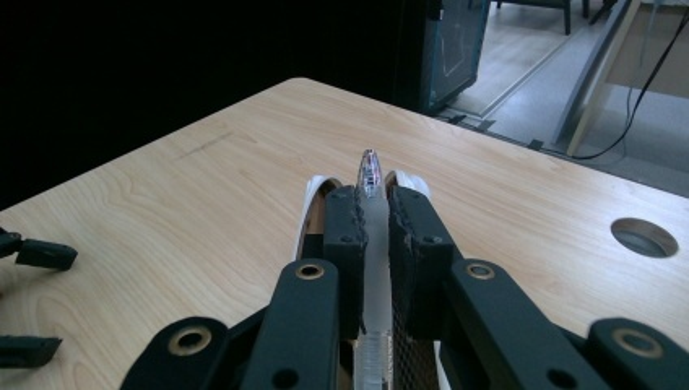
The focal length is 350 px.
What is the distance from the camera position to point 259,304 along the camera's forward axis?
288mm

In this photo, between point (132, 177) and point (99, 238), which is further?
point (132, 177)

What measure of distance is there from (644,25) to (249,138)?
1332mm

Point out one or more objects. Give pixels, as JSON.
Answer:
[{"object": "clear pen", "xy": [369, 236]}]

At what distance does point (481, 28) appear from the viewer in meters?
1.742

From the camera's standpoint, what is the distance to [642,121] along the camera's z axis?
1602mm

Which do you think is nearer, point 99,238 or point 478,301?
point 478,301

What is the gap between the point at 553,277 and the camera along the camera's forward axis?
0.291 metres

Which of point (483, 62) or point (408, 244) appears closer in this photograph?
point (408, 244)

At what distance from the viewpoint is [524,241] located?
323 millimetres

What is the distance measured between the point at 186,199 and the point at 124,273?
0.104 m

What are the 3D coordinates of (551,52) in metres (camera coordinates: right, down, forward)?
(1.366, -0.932, 2.302)

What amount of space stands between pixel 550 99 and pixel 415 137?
5.695 ft

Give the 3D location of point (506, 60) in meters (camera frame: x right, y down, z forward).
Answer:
(1.035, -0.852, 2.238)

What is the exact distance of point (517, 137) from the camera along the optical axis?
1.581m

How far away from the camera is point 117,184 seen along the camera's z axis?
426 mm

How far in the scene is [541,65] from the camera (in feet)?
7.107

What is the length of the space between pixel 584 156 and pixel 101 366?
5.419 feet
